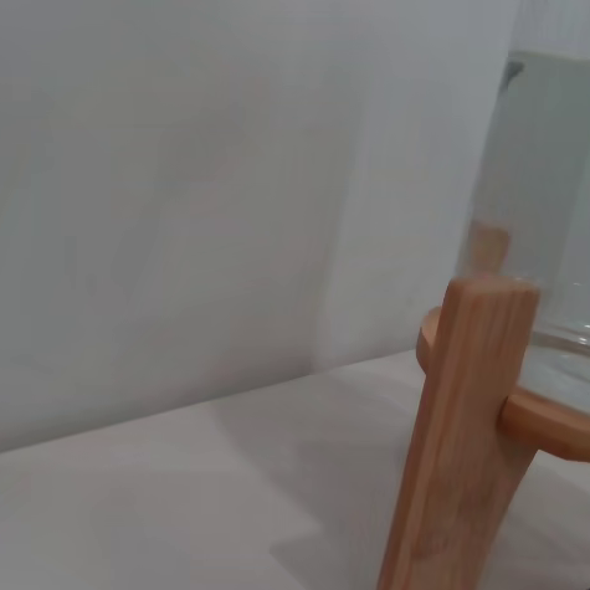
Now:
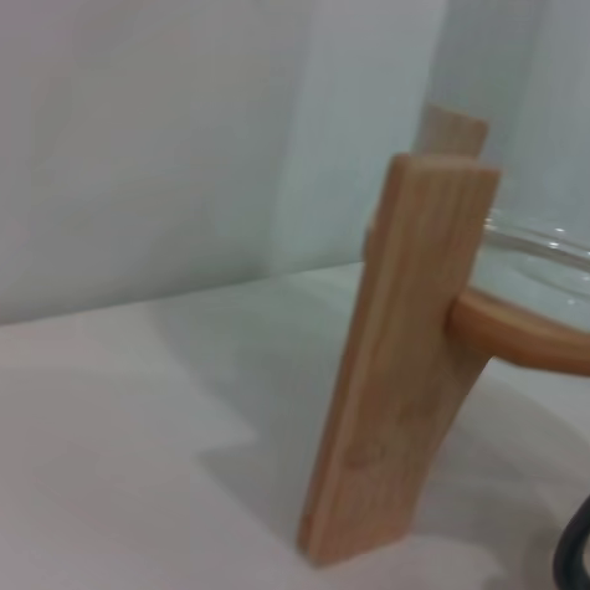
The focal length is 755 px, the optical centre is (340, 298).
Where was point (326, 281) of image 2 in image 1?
[367, 374]
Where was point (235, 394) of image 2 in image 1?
[296, 488]
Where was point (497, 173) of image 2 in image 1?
[538, 291]
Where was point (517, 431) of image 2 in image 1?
[561, 515]
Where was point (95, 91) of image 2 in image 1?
[170, 221]
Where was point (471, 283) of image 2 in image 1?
[518, 385]
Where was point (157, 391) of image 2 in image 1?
[226, 488]
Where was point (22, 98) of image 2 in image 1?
[112, 232]
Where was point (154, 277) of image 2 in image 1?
[215, 379]
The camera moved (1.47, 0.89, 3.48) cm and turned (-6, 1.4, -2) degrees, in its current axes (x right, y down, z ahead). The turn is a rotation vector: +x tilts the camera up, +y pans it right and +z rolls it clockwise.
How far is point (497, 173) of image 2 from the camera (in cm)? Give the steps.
Match in image 1: (538, 291)
Lens distortion: small
Corrected for the turn = (538, 291) rotated by (6, -1.4, 2) degrees = (521, 218)
Shift in y = 218 − 173 = 45 px
Pixels from centre = 218 − 298 = -80 px
Depth = (focal length × move down − pixels from centre × move ahead) / shift = (755 × 0.89 − (-80) × 3.48) / 45 = (671.95 − (-278.4)) / 45 = 950.35 / 45 = 21.1 cm
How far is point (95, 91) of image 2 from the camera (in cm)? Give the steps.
Match in image 1: (170, 221)
Lens distortion: small
Corrected for the turn = (170, 221) rotated by (6, -1.4, 2) degrees = (152, 133)
Shift in x = 152 − 95 = 57 px
Pixels from centre = 152 − 340 = -188 px
Depth = (focal length × move right − pixels from centre × move ahead) / shift = (755 × 1.47 − (-188) × 3.48) / 57 = (1109.85 − (-654.24)) / 57 = 1764.09 / 57 = 30.9 cm
